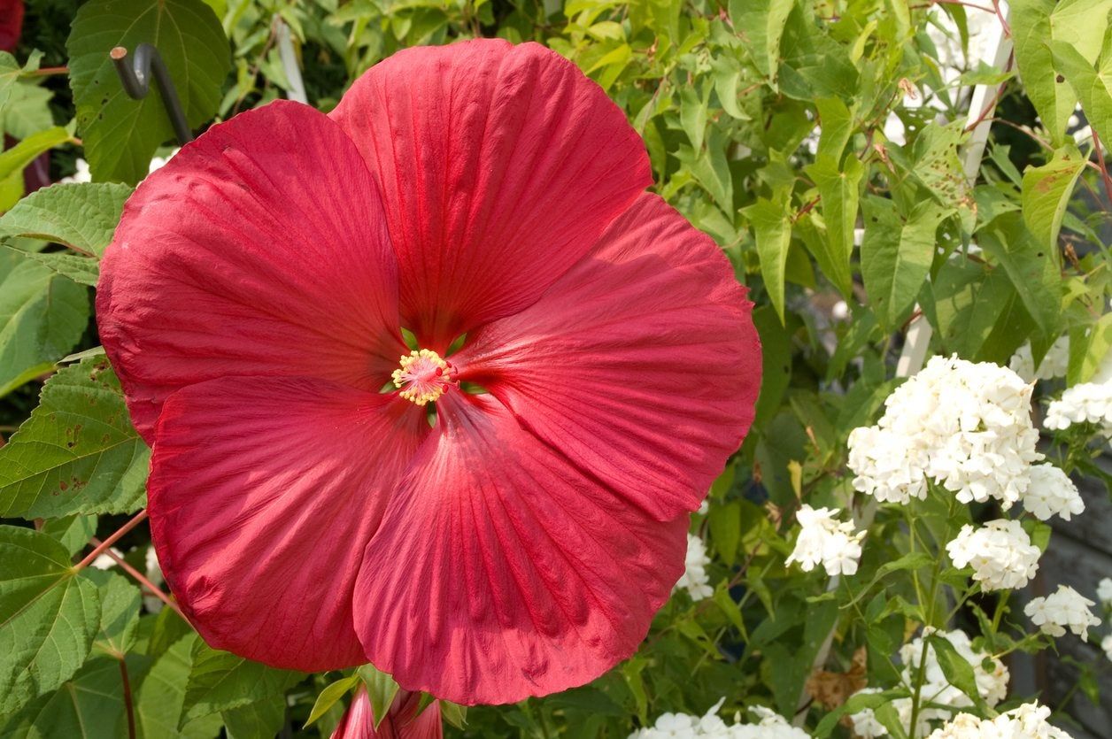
Prompt: Looking at this photo, what's the depth of the hibiscus petal located at (250, 265)?
Response: Roughly 569 millimeters

Prompt: Looking at this photo, what's the depth of the white flower cluster located at (948, 437)?
Response: Roughly 723 millimeters

Prompt: Looking at this photo, what's the depth of the point at (362, 588)?
Response: Roughly 572 millimeters

Prompt: Looking at this photo, what's the depth of the red hibiscus flower located at (461, 440)?
Response: Roughly 607 millimeters

